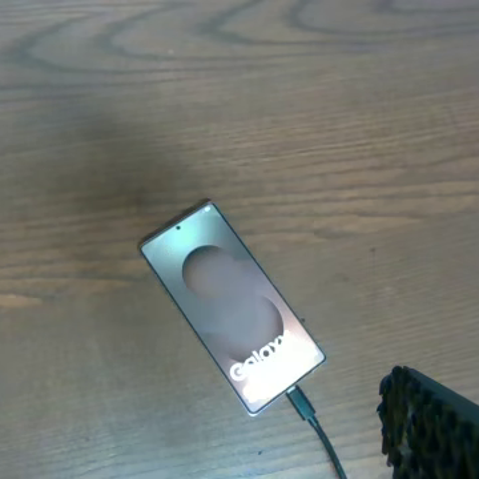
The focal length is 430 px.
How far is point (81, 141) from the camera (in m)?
0.40
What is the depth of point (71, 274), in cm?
36.1
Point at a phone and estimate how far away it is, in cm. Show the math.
Pixel: (261, 346)
Edge pixels: (173, 218), (289, 387)
Size in the image = √((289 − 173)² + (387 − 218)²) = 205 px
Physical size ≈ 16.6 cm
Distance from the camera = focal length × physical size / size in the image = 430 × 16.6 / 205 = 34.8 cm
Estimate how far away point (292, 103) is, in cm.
42.7
